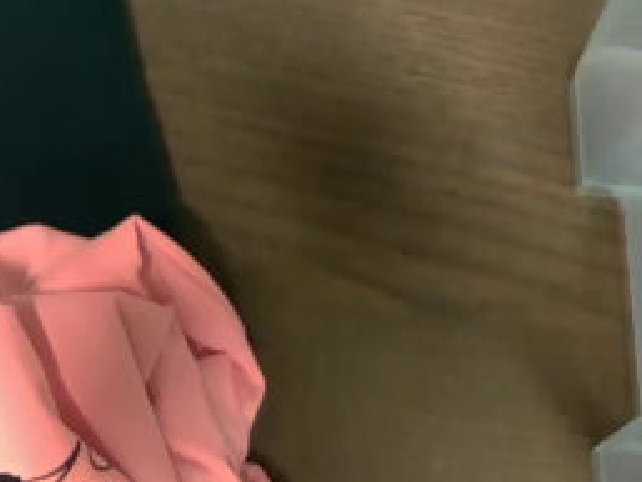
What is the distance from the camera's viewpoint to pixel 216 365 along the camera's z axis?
250 mm

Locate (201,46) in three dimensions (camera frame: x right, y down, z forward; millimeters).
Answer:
(-48, -79, 334)

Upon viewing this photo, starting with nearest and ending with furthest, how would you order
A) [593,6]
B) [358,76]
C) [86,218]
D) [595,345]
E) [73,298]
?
[73,298], [86,218], [595,345], [358,76], [593,6]

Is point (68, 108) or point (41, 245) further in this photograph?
point (68, 108)

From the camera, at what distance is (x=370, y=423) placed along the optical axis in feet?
0.936

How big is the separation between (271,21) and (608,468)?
0.221 m

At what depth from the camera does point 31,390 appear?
8.34 inches

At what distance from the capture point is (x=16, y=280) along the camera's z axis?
239 mm

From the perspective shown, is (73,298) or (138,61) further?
(138,61)

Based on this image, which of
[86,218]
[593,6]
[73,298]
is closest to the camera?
[73,298]

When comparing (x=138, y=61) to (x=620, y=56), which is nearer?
(x=620, y=56)

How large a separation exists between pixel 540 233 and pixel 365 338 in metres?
0.084

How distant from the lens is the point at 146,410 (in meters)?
0.230

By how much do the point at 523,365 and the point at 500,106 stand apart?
112 millimetres

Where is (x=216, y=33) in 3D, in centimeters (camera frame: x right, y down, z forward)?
(-4.2, -8.5, 33.7)

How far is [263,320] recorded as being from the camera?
29.5 centimetres

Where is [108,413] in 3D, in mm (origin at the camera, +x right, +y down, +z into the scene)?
(-56, 46, 226)

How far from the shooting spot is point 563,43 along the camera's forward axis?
35.5 centimetres

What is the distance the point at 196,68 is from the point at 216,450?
0.527 ft

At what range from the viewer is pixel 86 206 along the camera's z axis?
28.1cm

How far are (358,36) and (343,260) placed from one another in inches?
4.02

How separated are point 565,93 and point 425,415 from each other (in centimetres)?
15.5

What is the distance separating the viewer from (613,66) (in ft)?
1.004
